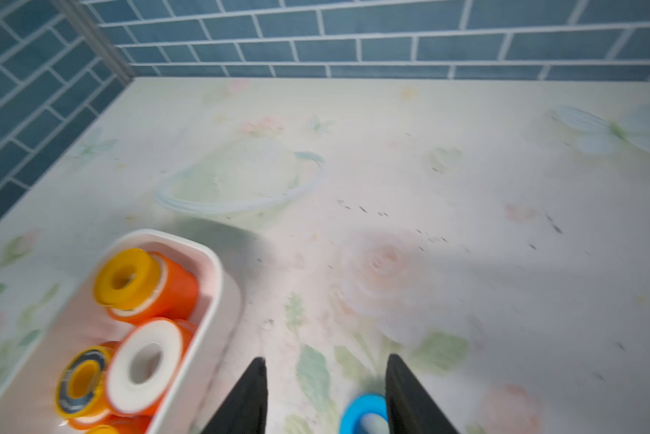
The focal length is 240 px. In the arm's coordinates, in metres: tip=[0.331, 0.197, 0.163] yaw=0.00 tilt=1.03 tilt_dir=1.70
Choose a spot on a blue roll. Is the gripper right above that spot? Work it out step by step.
Blue roll: pixel (362, 410)
Where the gripper would land: (356, 379)
Gap right in the image: about 0.005 m
Gap up in the image: about -0.021 m
Image right, in the arm's axes = (cos(yaw), sin(yaw)) = (cos(0.00), sin(0.00)) = (1.000, 0.000)
Image up, in the arm's axes = (-sin(yaw), cos(yaw)) = (0.000, 1.000)
Move = gap right * image right + gap up * image up = 0.005 * (1.000, 0.000) + (-0.021) * (0.000, 1.000) = (0.005, -0.021) m
New position = tip + move = (0.331, 0.197) + (0.005, -0.021) = (0.336, 0.176) m
Distance to move = sqrt(0.005^2 + (-0.021)^2) = 0.022 m
Lined up (within 0.02 m)? 0.022 >= 0.02, so no
